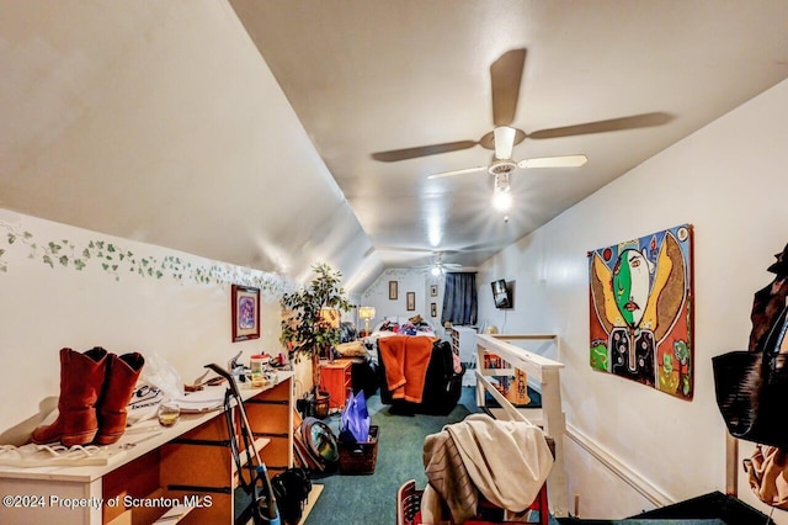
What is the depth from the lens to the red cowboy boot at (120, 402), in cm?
120.4
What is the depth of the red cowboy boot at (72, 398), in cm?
114.2
